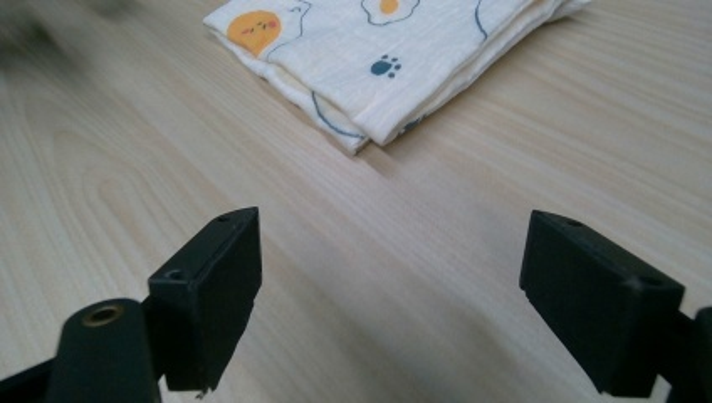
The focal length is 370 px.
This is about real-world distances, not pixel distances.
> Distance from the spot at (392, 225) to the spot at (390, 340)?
Estimated: 4.3 cm.
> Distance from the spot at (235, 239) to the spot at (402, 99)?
Estimated: 10.3 cm.
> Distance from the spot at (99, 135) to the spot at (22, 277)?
Estimated: 7.7 cm.
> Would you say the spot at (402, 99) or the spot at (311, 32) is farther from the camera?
The farther one is the spot at (311, 32).
